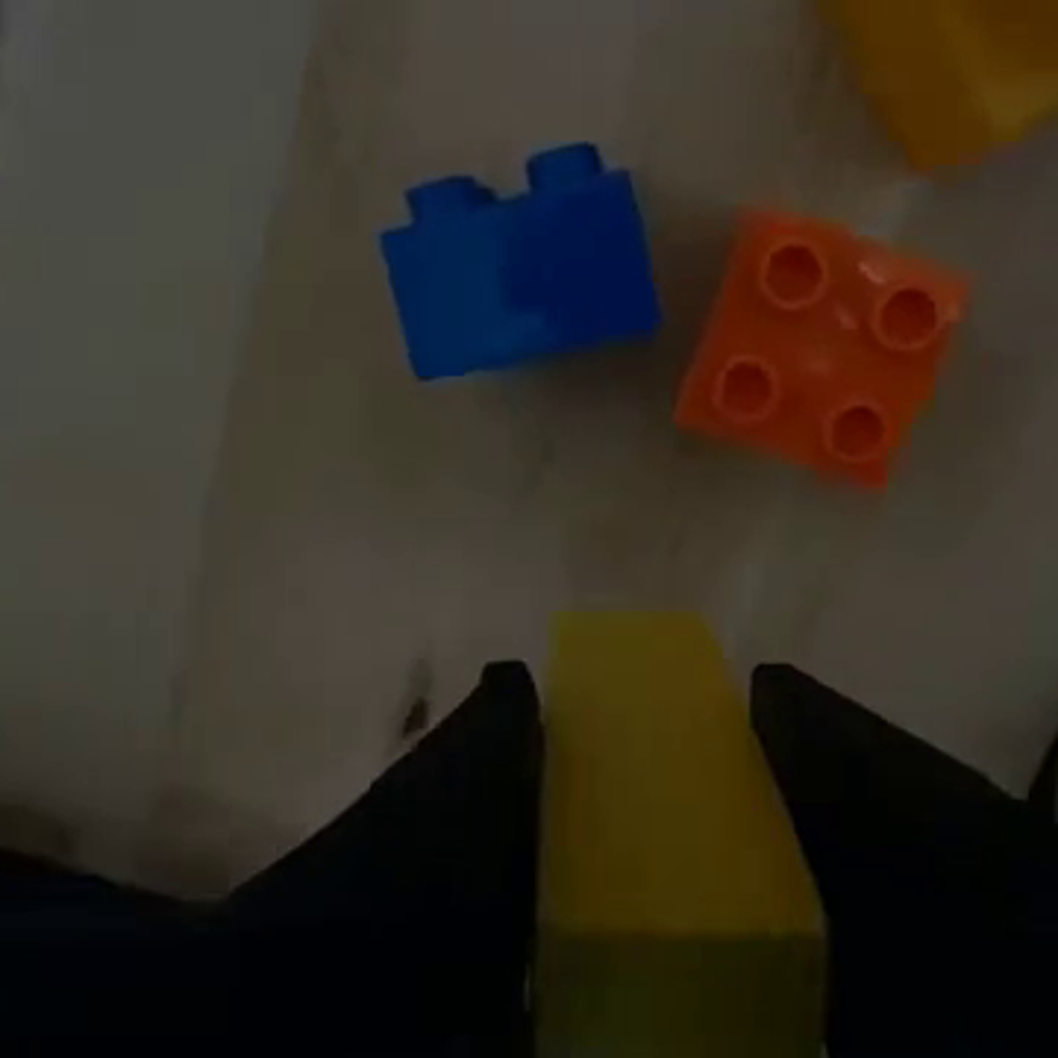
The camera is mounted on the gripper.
In standard image coordinates, where y grows downward, which of the yellow block @ column 653, row 809 or the blue block @ column 518, row 265 has the larger y value?
a. the yellow block
b. the blue block
a
Looking through the camera, which side of the blue block @ column 518, row 265 does the orange block @ column 824, row 336 sit on, right or left?
a. left
b. right
b
With x increasing rightward in the image, would sorting the list [the blue block @ column 518, row 265, the orange block @ column 824, row 336] by descending x leave it unchanged?
a. no
b. yes
a
